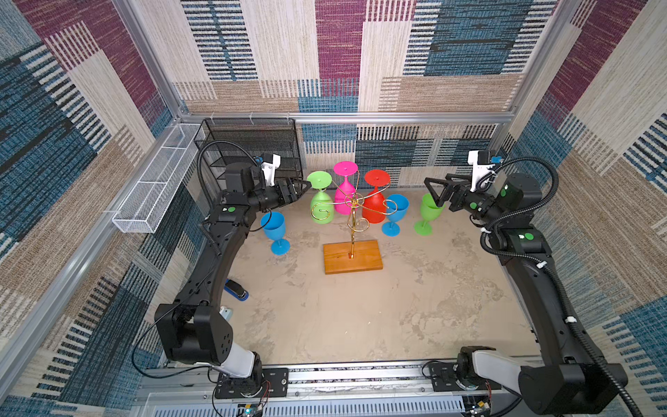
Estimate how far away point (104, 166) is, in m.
0.65
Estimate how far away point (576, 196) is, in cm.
72.3
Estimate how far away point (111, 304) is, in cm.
66.5
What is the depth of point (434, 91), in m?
0.91
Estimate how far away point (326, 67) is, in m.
0.84
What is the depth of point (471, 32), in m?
0.77
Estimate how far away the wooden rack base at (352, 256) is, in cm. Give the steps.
Real span: about 22.0 cm
Edge pixels: (323, 259), (380, 253)
Apparent span = sqrt((380 - 323)^2 + (259 - 253)^2) = 57 px
Focal length: about 260 px
Distance from the camera = focal length * real span / apparent span = 260 * 22.0 / 57 = 100.4 cm
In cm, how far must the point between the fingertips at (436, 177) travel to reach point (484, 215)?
15.2
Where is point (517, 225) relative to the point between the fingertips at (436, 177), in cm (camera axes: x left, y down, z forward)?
-10.6, 11.8, -15.1
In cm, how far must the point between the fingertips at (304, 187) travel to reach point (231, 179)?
22.6
